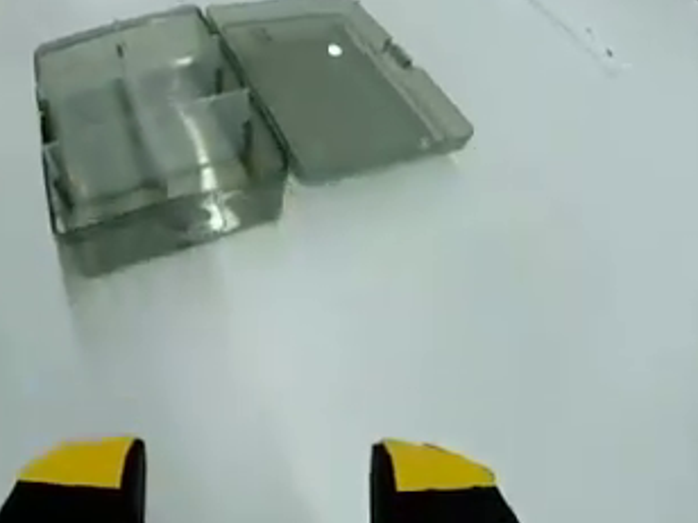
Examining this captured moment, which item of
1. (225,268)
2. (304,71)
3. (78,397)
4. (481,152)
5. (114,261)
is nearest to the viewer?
(78,397)

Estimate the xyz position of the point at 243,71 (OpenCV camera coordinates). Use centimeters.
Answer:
(-5.7, -10.7, 25.0)

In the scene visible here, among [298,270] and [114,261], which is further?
[298,270]

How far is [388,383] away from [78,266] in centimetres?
16.8

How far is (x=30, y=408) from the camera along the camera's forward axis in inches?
7.14

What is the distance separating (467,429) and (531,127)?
225 mm

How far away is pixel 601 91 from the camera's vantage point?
0.382 meters

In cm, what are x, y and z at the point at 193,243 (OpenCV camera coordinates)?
(-7.9, -0.9, 23.6)

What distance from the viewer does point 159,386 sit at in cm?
20.1

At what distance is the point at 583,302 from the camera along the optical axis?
10.42 inches

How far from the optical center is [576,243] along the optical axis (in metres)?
0.285

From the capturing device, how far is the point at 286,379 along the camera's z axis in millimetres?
215

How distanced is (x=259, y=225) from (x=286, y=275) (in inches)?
1.28

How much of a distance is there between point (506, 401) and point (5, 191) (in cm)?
30.7

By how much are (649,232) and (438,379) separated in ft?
0.688

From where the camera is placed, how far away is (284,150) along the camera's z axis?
0.226 meters

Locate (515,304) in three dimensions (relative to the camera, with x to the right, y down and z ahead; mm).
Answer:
(93, 24, 256)

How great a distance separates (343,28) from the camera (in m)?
0.315

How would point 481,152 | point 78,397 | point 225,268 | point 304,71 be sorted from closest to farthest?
1. point 78,397
2. point 225,268
3. point 304,71
4. point 481,152

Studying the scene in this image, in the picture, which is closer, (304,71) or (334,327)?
(334,327)

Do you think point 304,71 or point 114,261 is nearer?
point 114,261

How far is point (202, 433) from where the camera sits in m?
0.195

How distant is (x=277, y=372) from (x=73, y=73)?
23.3cm
